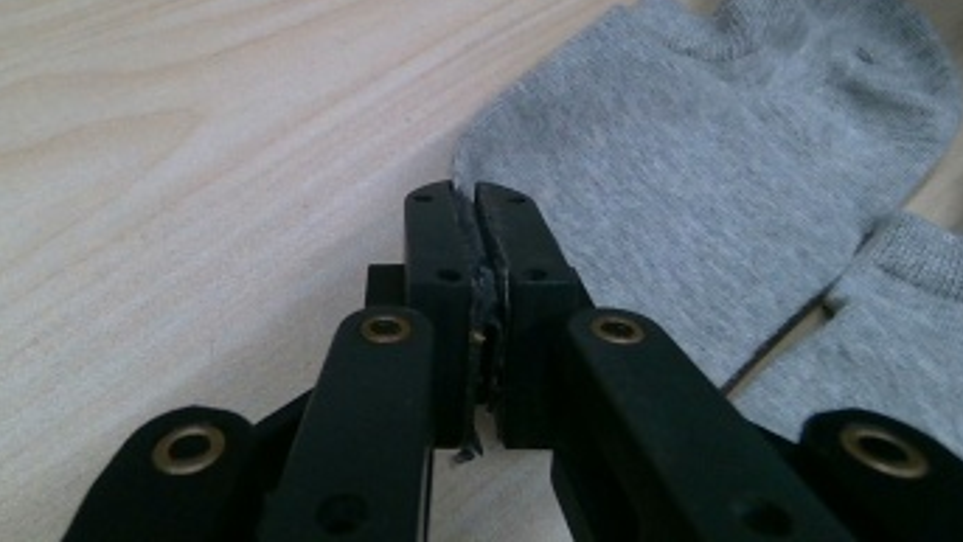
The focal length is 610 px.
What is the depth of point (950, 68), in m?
0.154
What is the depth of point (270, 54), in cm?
14.6
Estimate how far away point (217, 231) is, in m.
0.123
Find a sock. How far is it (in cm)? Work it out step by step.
Position in the image: (711, 141)
Endpoints: (604, 14), (844, 263)
Size in pixels = √((844 − 604)² + (263 − 14)²) = 346 px
Actual size ≈ 7.3 cm
Depth = focal length × actual size / size in pixels = 610 × 7.3 / 346 = 12.9 cm
